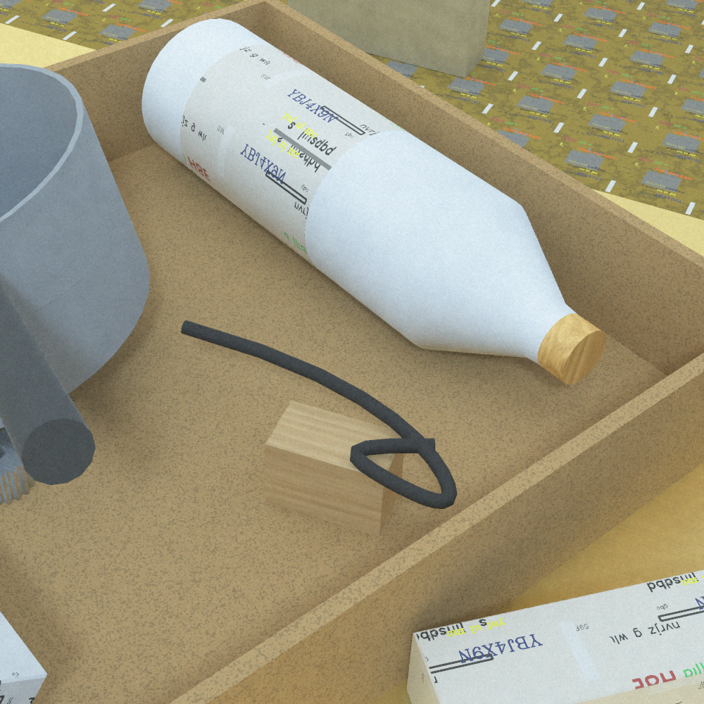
**Please report the distance between the lens and the block at (327, 469).
a: 0.53 meters
b: 1.61 meters
c: 0.93 meters**
a

**Please report the distance between the lens and the bottle at (363, 200).
a: 1.01 meters
b: 0.61 meters**
b

**Please report the distance between the lens and the point at (172, 409).
a: 1.28 meters
b: 0.29 meters
c: 0.61 meters
d: 2.71 meters**
c

**Please report the distance between the lens and the point at (656, 386).
a: 1.06 meters
b: 0.53 meters**
b

